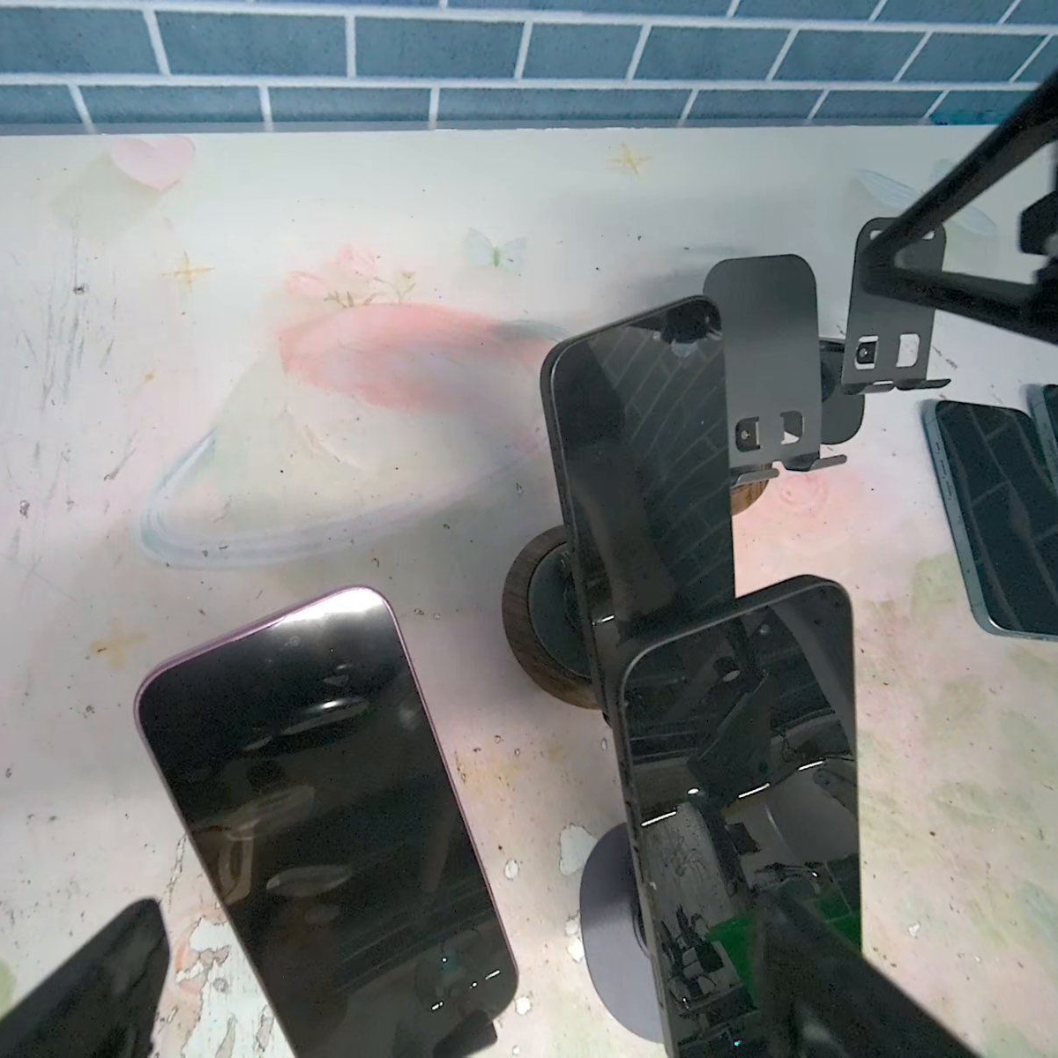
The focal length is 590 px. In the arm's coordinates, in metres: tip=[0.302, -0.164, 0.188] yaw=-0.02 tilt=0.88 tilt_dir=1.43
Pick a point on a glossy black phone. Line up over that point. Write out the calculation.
Glossy black phone: pixel (286, 725)
Spot straight below the gripper: (405, 891)
Gap right in the picture ≈ -0.036 m
Gap up in the picture ≈ 0.039 m
Picture right, in the arm's axes = (cos(yaw), sin(yaw)) = (cos(-0.02), sin(-0.02)) = (1.000, -0.020)
Picture up, in the arm's axes = (-sin(yaw), cos(yaw)) = (0.020, 1.000)
Move = gap right * picture right + gap up * picture up = -0.036 * (1.000, -0.020) + 0.039 * (0.020, 1.000) = (-0.035, 0.040) m
Target = tip + move = (0.302, -0.164) + (-0.035, 0.040) = (0.267, -0.124) m
Length of the move = sqrt((-0.035)^2 + 0.040^2) = 0.053 m
Already lined up (within 0.02 m)? 0.053 >= 0.02, so no
